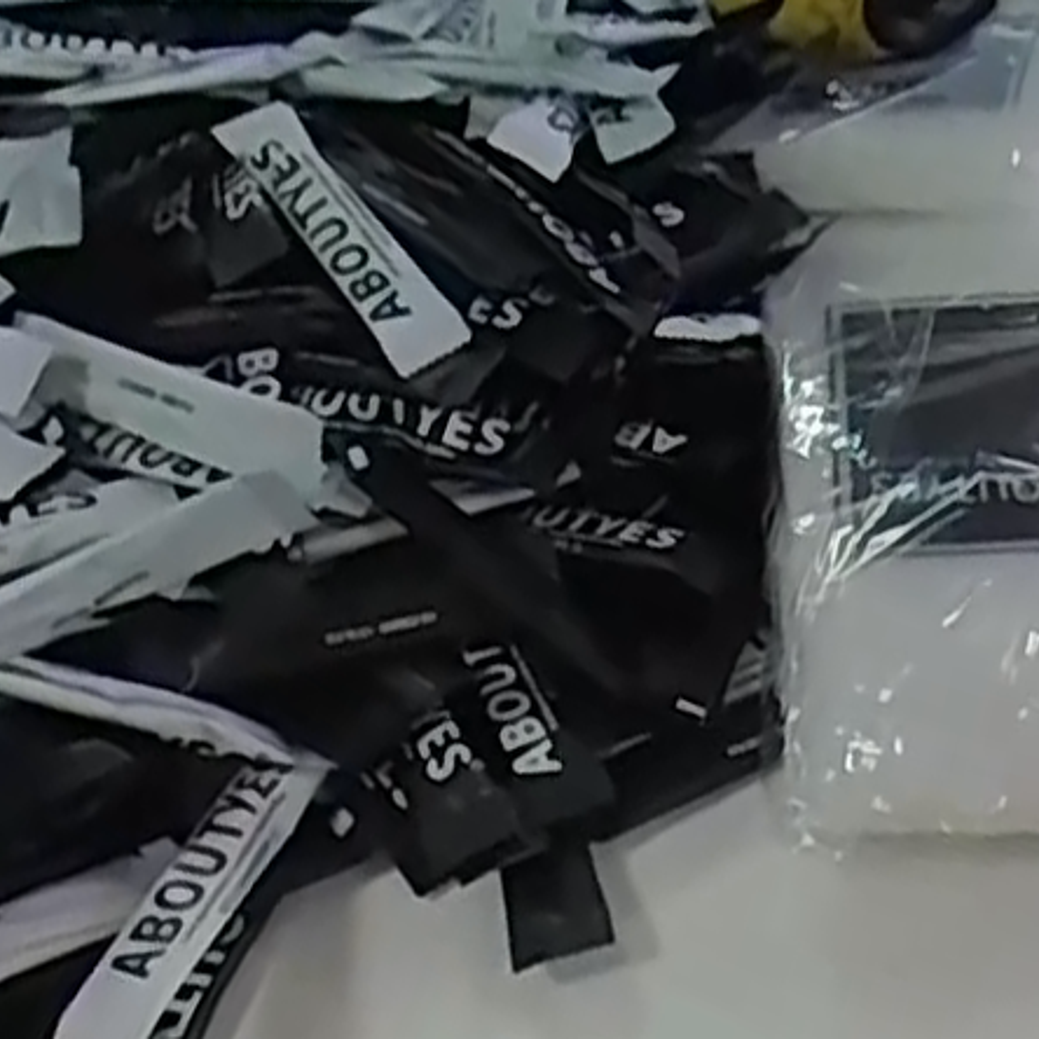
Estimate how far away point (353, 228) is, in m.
0.456
